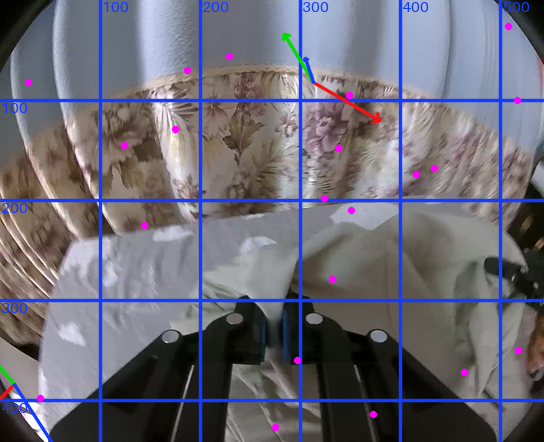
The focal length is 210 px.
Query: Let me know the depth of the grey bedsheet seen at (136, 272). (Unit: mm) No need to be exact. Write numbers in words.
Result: two hundred eighty-two millimetres
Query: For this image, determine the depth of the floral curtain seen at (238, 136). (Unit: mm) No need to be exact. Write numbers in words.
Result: three hundred forty-six millimetres
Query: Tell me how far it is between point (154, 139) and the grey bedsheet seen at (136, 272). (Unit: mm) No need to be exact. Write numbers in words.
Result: two hundred fifty-three millimetres
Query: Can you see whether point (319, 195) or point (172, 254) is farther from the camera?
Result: point (319, 195)
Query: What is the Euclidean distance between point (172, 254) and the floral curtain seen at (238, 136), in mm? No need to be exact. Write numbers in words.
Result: two hundred thirty-one millimetres
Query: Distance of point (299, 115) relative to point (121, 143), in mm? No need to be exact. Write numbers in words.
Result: three hundred forty-one millimetres
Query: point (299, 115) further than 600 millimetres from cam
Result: no
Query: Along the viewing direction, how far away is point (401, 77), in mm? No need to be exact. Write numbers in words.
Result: three hundred six millimetres
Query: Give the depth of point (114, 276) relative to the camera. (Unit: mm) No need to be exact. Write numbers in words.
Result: two hundred seventy-two millimetres
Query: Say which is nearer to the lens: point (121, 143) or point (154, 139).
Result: point (121, 143)
